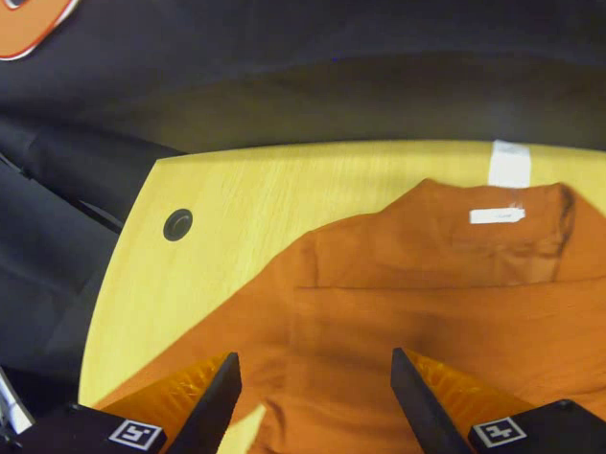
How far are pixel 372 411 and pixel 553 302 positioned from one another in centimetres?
20.5

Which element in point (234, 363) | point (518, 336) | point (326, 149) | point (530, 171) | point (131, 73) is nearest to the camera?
point (234, 363)

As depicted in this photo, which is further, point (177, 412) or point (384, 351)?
point (384, 351)

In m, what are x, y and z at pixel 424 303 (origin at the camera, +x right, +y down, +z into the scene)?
(0.109, 0.078, 0.255)

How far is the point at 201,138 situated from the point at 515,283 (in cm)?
45.2

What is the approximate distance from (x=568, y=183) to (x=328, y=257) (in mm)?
314

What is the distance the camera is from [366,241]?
12.15 inches

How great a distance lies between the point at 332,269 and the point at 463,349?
0.156 metres

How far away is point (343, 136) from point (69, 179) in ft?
1.920

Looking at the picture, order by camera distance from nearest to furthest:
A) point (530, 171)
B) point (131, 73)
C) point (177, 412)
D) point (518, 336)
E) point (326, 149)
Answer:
point (177, 412) < point (518, 336) < point (131, 73) < point (530, 171) < point (326, 149)

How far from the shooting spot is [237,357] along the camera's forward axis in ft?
0.458

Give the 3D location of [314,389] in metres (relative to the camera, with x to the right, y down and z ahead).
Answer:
(0.010, 0.173, 0.254)

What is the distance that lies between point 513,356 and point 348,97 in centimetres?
31.9

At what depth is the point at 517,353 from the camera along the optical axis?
0.655 ft

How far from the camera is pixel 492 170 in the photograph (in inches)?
12.31

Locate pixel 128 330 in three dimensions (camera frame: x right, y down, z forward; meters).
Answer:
(-0.260, 0.171, 0.379)

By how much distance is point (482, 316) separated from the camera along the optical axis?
22.9 cm

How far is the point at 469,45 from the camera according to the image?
172 mm

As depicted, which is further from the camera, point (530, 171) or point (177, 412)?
point (530, 171)

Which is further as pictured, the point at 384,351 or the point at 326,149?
the point at 326,149

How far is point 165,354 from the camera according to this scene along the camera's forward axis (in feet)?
1.109

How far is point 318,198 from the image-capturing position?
37.5 centimetres

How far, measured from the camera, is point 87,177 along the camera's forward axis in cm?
53.7
